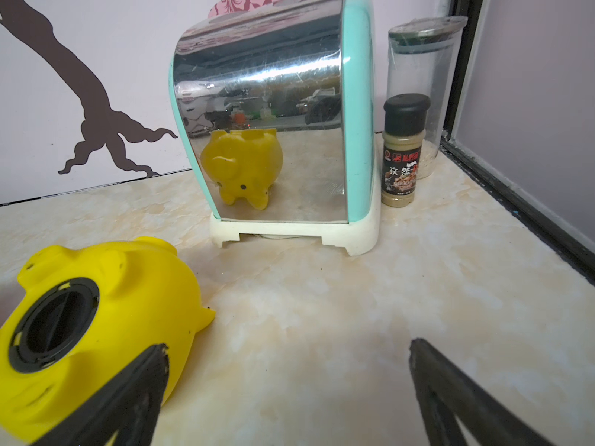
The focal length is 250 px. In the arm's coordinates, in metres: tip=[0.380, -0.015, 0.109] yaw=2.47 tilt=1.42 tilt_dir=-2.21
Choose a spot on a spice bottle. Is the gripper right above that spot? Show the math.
Spice bottle: at (406, 107)
Going straight down, the gripper lands at: (316, 444)
Offset right in the image ~ 0.115 m
Offset up in the image ~ 0.200 m
Image right, in the arm's axes = (cos(yaw), sin(yaw)) = (cos(2.47), sin(2.47)) = (-0.783, 0.622)
Image up, in the arm's axes = (-sin(yaw), cos(yaw)) = (-0.622, -0.783)
Move = offset right * image right + offset up * image up = 0.115 * (-0.783, 0.622) + 0.200 * (-0.622, -0.783) = (-0.214, -0.085) m
Goal = tip + move = (0.380, -0.015) + (-0.214, -0.085) = (0.166, -0.100) m
Distance to move = sqrt((-0.214)**2 + (-0.085)**2) = 0.230 m
Lined up (within 0.02 m)? 0.230 >= 0.02, so no
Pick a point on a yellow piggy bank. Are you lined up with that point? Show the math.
Yellow piggy bank: at (240, 158)
Going straight down, the gripper lands at: (316, 444)
Offset right in the image ~ -0.040 m
Offset up in the image ~ 0.152 m
Image right, in the arm's axes = (cos(yaw), sin(yaw)) = (cos(2.47), sin(2.47)) = (-0.783, 0.622)
Image up, in the arm's axes = (-sin(yaw), cos(yaw)) = (-0.622, -0.783)
Move = offset right * image right + offset up * image up = -0.040 * (-0.783, 0.622) + 0.152 * (-0.622, -0.783) = (-0.063, -0.144) m
Goal = tip + move = (0.380, -0.015) + (-0.063, -0.144) = (0.317, -0.159) m
Distance to move = sqrt((-0.063)**2 + (-0.144)**2) = 0.157 m
Lined up (within 0.02 m)? 0.157 >= 0.02, so no
